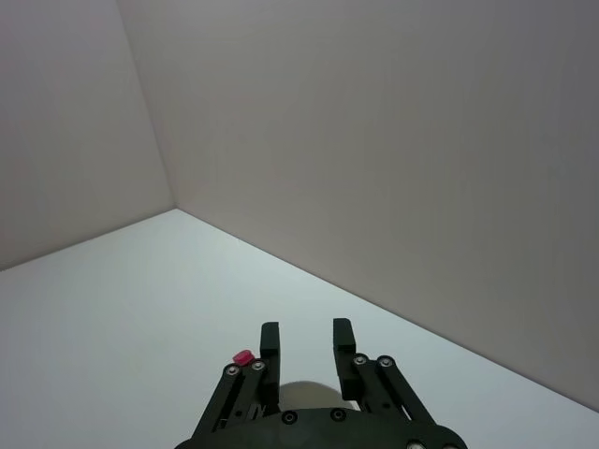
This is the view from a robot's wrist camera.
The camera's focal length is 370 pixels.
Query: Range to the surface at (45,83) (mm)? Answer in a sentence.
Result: The camera sees the surface at (45,83) at a depth of 689 mm.
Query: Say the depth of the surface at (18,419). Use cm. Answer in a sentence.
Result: The range from the camera to the surface at (18,419) is 42.0 cm.
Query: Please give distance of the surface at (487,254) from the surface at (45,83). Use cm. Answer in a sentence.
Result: The direct distance between the surface at (487,254) and the surface at (45,83) works out to 79.7 cm.
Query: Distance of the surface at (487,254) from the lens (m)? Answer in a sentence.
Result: From where the picture was taken, the surface at (487,254) is about 0.362 m away.
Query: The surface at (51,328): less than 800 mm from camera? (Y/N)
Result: Y
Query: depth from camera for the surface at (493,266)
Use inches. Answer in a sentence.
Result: The range from the camera to the surface at (493,266) is 14.2 in.
